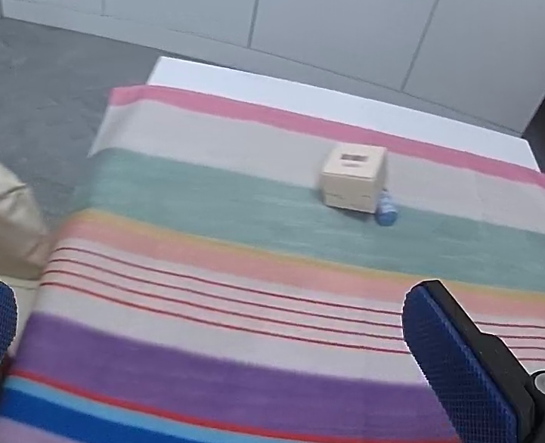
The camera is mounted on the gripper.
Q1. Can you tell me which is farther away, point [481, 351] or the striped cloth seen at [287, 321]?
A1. The striped cloth seen at [287, 321] is farther.

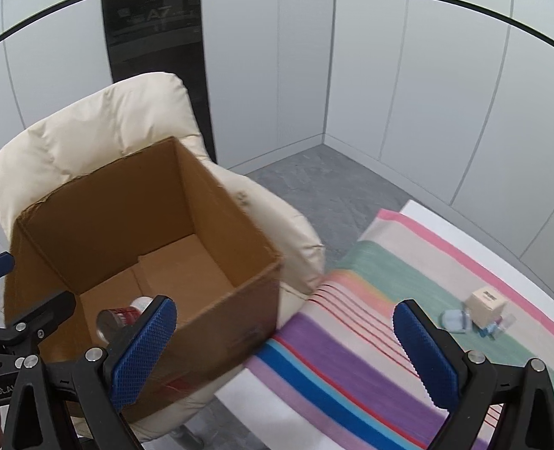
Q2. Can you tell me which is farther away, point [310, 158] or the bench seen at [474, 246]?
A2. Point [310, 158] is farther.

